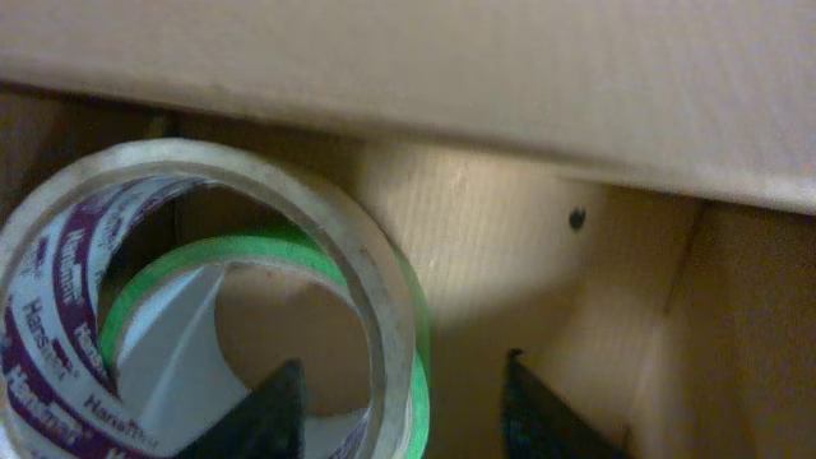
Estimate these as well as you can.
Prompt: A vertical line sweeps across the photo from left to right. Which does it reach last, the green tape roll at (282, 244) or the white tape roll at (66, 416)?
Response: the green tape roll

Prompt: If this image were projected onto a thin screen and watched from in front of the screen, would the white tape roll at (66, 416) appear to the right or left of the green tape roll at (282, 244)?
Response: left

